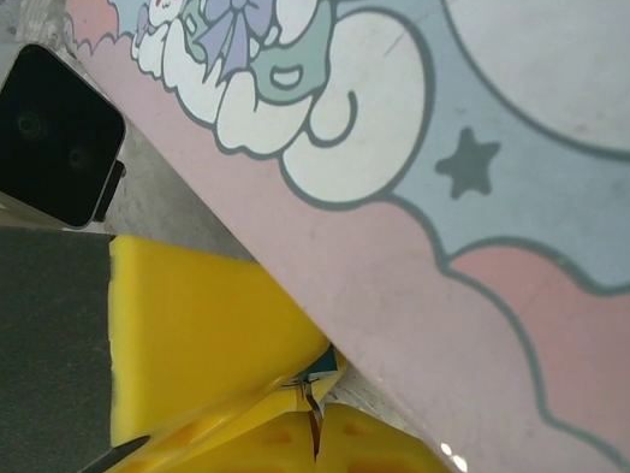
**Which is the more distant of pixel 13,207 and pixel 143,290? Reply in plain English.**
Pixel 13,207 is the more distant one.

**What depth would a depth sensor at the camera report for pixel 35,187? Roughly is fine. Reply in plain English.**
Looks like 116 mm.

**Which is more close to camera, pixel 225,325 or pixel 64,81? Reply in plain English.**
Pixel 225,325 is closer to the camera.

